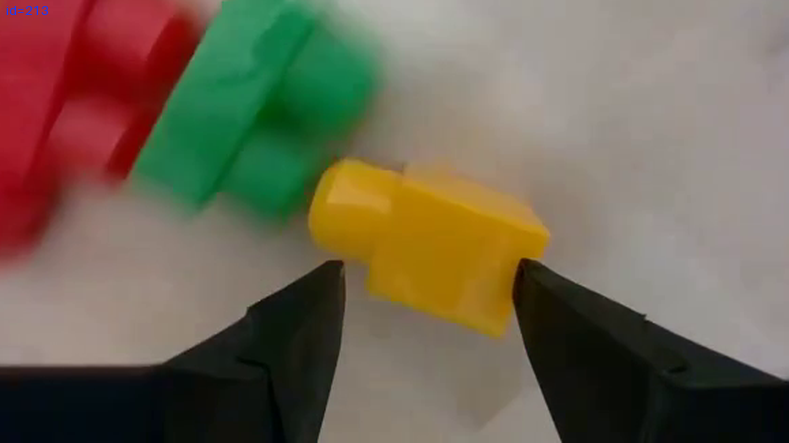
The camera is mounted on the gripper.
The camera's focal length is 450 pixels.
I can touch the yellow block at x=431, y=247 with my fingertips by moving 0.1 inches to the left, 0.3 inches up and 0.0 inches forward.
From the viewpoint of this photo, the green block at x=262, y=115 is 4.3 inches away.
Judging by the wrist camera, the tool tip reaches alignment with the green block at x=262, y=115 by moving up.
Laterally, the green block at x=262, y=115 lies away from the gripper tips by 1.7 inches to the left.
